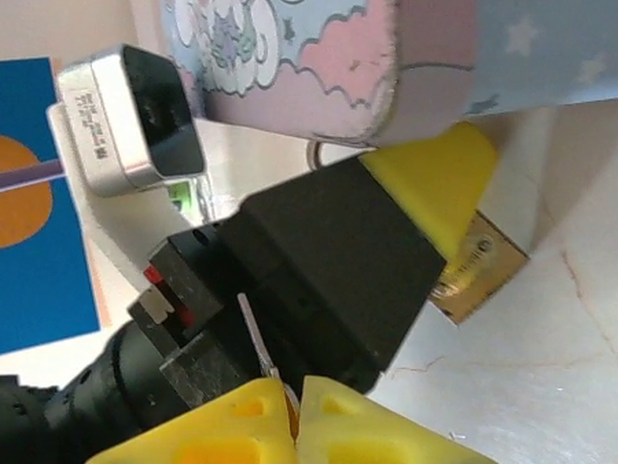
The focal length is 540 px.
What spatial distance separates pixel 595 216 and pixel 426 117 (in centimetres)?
7.5

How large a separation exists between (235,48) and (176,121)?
0.04 metres

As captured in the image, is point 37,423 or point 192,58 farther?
point 192,58

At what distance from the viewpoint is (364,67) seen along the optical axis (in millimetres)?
86

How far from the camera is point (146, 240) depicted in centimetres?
16.4

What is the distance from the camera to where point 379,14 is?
0.08 m

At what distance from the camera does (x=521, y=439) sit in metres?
0.18

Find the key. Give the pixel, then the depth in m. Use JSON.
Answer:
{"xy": [258, 341], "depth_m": 0.138}

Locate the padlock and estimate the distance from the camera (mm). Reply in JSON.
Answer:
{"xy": [479, 269], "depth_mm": 168}

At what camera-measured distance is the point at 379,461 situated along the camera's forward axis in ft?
0.24

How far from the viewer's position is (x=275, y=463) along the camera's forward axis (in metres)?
0.07

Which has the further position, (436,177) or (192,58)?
(192,58)

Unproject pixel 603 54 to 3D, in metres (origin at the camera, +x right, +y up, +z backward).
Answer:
(0.054, 0.032, -0.098)

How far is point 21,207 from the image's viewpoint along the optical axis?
29.29 inches

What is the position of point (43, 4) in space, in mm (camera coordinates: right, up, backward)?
(-403, 345, -781)

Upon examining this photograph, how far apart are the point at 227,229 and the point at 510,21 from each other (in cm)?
9.0

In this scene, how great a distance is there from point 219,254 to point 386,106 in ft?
0.27

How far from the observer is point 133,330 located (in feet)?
0.59

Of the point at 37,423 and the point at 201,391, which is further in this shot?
the point at 37,423
